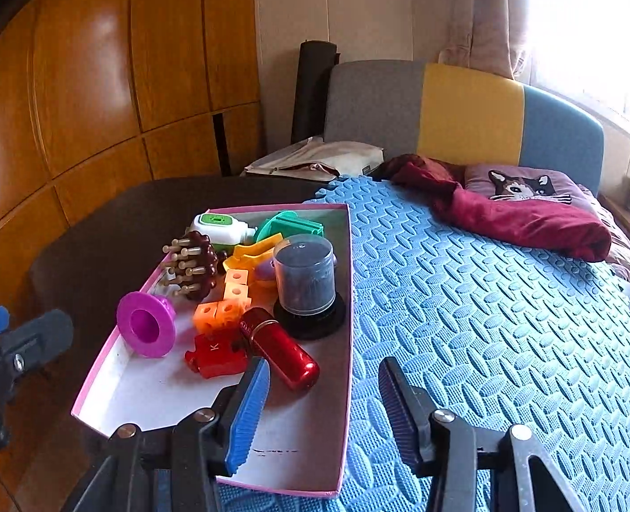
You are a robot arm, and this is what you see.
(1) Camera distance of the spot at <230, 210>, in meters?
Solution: Roughly 0.347 meters
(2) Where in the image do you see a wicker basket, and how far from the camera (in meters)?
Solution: Not in view
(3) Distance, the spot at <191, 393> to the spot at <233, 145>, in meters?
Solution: Roughly 1.307 meters
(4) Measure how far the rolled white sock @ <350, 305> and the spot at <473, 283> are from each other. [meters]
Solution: Not found
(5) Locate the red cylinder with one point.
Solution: <280, 355>
